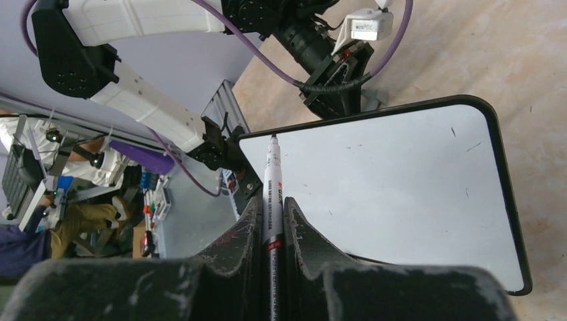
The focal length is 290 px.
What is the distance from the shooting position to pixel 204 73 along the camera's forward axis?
32.93 inches

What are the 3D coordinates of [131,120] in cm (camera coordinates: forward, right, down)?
(84.3, -44.7, -12.2)

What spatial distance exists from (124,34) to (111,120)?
54.5cm

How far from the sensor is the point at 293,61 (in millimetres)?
646

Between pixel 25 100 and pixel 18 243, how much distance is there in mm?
2309

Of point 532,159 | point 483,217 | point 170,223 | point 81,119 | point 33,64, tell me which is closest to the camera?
point 483,217

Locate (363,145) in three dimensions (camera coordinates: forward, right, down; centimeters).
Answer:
(26.4, 7.2, -1.6)

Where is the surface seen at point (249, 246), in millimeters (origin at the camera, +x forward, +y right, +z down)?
(81, -10, 24)

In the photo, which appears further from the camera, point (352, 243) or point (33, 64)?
point (33, 64)

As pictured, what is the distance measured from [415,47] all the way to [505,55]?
0.401ft

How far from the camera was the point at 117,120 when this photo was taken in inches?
32.50

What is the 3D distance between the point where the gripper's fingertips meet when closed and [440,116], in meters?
0.14

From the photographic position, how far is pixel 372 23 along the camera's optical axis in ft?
1.11

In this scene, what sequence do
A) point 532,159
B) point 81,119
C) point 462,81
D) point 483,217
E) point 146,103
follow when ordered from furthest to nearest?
point 81,119
point 146,103
point 462,81
point 532,159
point 483,217

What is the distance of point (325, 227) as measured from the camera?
0.39 metres

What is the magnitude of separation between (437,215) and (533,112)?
0.567 ft

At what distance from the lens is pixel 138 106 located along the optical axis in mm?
462

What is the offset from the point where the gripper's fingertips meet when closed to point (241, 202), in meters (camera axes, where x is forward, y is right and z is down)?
(0.500, -0.092, 0.069)

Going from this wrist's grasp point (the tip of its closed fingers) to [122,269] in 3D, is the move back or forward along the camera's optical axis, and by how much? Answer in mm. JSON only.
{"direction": "back", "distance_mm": 117}

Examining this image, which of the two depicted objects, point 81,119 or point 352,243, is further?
point 81,119

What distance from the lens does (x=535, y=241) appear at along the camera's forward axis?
11.21 inches

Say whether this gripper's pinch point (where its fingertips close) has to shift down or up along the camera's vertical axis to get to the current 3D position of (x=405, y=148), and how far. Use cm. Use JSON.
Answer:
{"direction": "up", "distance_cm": 3.2}

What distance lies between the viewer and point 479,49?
366mm

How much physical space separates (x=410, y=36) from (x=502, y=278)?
1.151ft

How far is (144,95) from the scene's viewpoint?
46.0 centimetres

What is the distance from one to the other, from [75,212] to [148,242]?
242.0 cm
